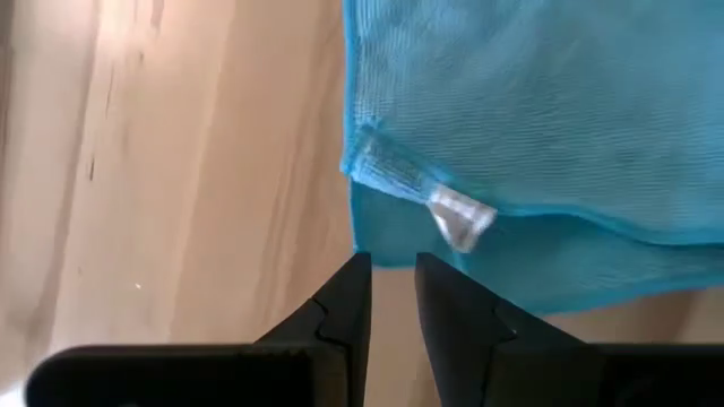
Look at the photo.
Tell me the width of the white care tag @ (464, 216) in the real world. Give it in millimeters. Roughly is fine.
20
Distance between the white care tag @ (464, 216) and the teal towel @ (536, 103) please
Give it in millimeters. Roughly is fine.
50
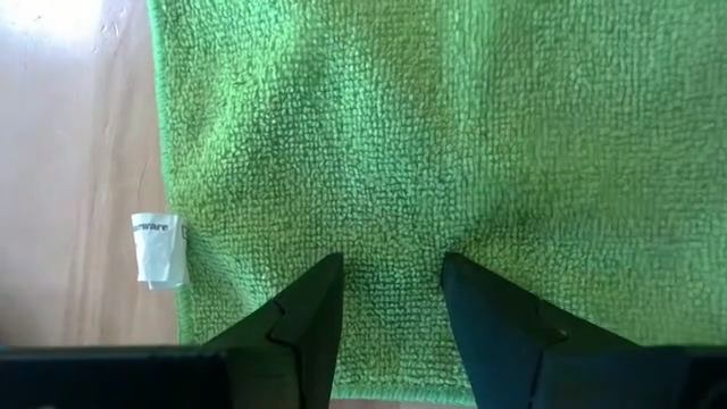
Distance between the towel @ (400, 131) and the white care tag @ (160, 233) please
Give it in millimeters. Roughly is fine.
79
